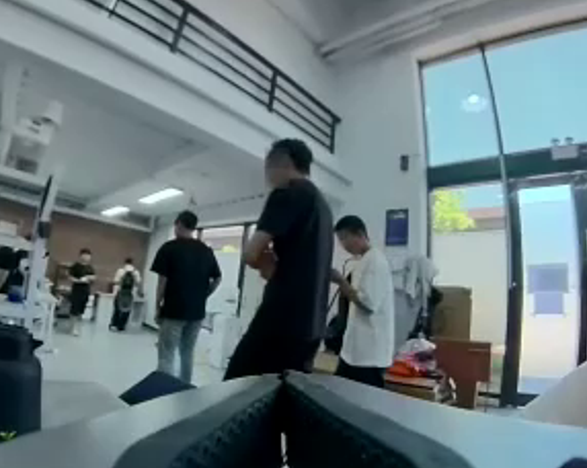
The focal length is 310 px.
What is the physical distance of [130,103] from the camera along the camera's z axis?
222.1 cm

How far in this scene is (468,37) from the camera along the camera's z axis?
375.6 centimetres

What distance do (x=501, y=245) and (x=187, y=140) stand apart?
3.93 m

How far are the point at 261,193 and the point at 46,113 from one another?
3.71m

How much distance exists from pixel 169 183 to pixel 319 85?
2.92m

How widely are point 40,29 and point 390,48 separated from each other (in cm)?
476.8

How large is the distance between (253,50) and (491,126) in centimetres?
322.6

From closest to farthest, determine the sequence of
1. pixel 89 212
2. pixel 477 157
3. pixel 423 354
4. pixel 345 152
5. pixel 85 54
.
pixel 85 54 < pixel 423 354 < pixel 477 157 < pixel 345 152 < pixel 89 212

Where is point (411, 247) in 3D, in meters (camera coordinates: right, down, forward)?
(1.509, 0.176, 3.867)

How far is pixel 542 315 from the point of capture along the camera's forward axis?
2.99 meters

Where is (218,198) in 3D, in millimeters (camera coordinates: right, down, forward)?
(-1394, -670, 5636)

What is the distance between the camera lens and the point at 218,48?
308.6cm

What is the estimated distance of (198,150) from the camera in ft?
10.87

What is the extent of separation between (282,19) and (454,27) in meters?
2.57

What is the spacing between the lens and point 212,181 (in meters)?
4.75

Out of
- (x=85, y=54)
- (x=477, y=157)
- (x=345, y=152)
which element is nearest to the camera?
(x=85, y=54)

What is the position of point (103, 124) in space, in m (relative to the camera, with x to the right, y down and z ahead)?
(-2.177, -1.262, 3.068)

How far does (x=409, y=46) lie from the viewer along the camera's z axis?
13.922 feet

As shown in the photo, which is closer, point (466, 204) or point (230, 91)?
point (230, 91)

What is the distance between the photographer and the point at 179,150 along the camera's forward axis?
3.58 meters

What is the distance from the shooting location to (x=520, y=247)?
322.5 cm

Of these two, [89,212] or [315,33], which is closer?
[315,33]

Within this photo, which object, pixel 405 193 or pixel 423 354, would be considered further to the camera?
pixel 405 193
